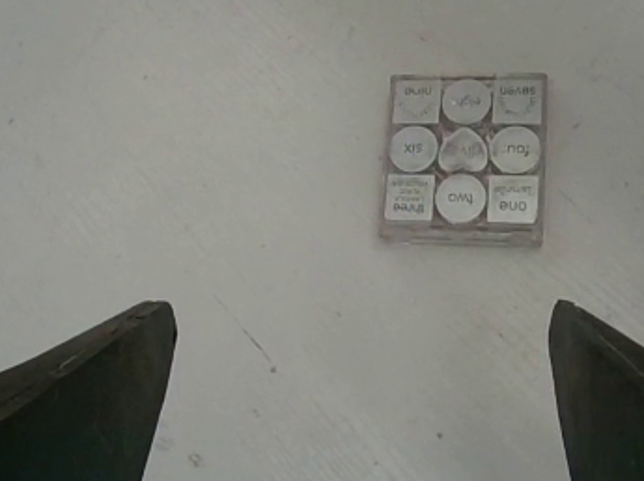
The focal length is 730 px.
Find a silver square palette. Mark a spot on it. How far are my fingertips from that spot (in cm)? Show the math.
Where the fingertips would meet: pixel (359, 323), depth ≈ 14.9 cm
Silver square palette: pixel (467, 137), depth ≈ 29.5 cm
Forward = object depth - fingertip depth = 29.5 - 14.9 = 14.6 cm
Right of the fingertips ≈ 3.7 cm
Down from the fingertips ≈ -5.9 cm
Total distance = sqrt(forward^2 + right^2 + down^2) = sqrt(14.6^2 + 3.7^2 + (-5.9)^2) = 16.2 cm
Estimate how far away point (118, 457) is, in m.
0.122
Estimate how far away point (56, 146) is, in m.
0.345
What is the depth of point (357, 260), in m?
0.302
